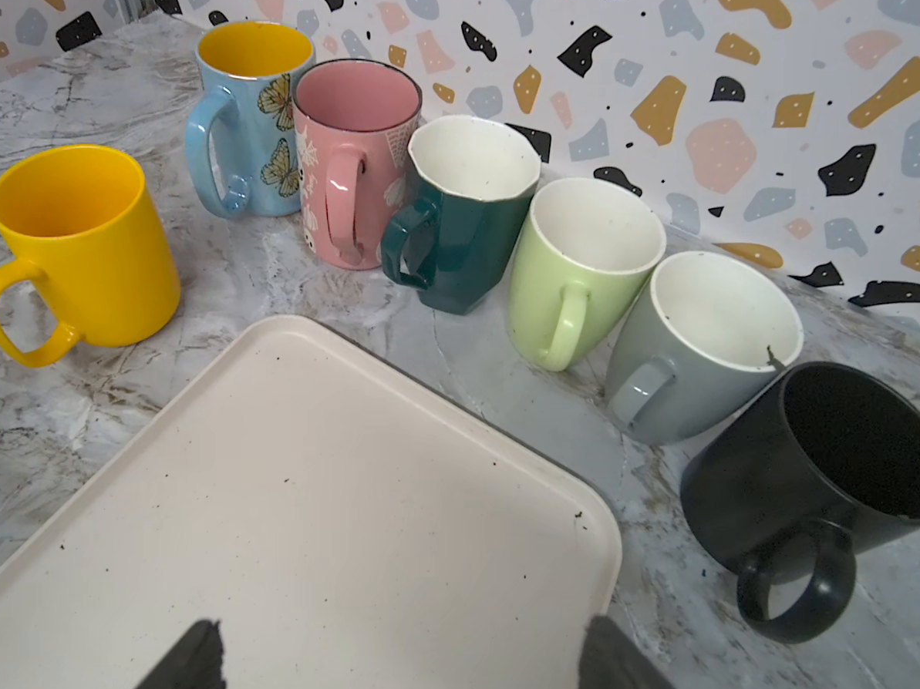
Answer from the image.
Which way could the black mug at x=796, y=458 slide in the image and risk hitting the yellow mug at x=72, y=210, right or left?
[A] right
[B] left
B

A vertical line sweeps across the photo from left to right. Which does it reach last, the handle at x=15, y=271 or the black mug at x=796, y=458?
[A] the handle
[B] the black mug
B

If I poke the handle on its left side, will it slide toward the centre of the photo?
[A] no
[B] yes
B

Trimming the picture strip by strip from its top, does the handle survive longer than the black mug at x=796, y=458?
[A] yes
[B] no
B

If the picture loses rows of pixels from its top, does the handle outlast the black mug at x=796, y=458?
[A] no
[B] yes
A

